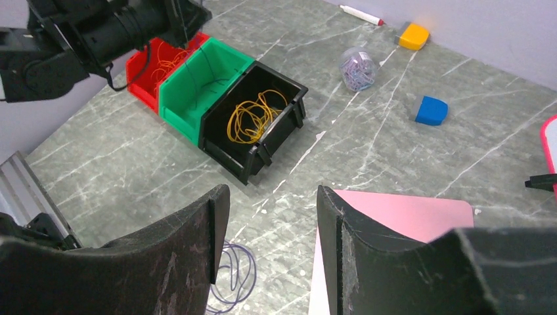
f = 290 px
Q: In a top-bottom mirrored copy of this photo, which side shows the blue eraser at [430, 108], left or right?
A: right
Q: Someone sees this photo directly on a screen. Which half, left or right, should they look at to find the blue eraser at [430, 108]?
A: right
